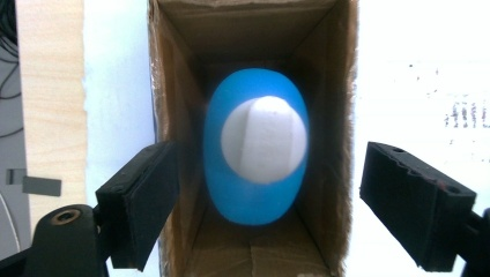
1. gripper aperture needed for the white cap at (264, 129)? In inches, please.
approx. 1.2 inches
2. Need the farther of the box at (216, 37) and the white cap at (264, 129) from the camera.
the box
